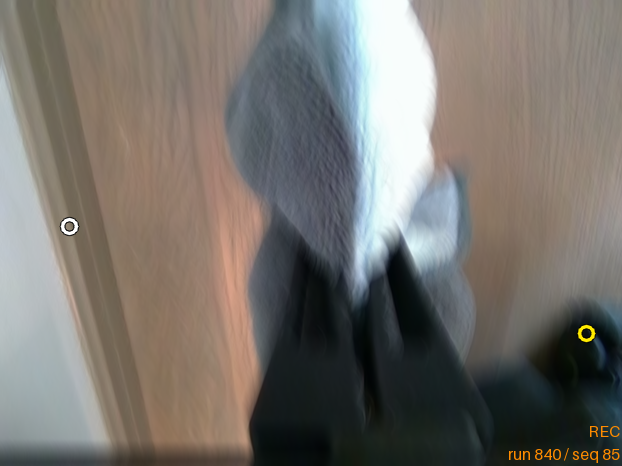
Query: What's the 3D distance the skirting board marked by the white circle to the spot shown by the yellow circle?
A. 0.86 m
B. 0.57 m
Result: B.
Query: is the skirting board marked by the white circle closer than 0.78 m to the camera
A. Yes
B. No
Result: A.
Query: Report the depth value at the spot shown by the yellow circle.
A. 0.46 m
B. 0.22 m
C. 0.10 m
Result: A.
